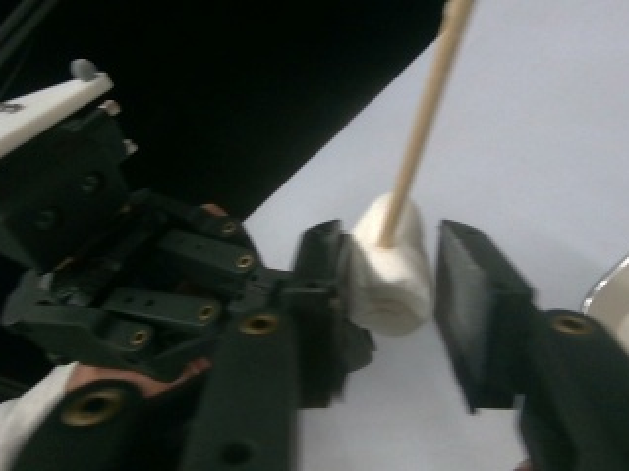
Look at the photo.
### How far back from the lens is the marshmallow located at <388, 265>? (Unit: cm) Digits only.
9.1

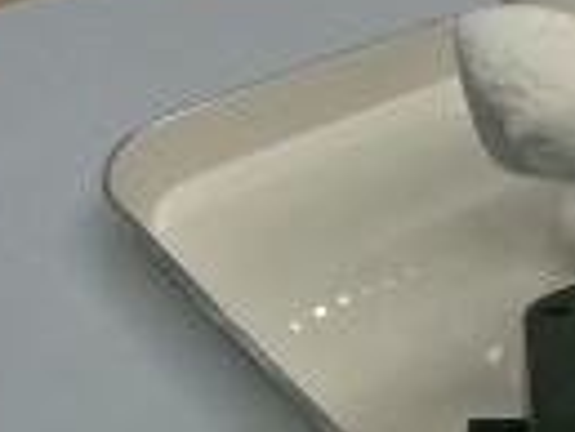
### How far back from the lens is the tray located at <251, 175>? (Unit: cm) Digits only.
28.7

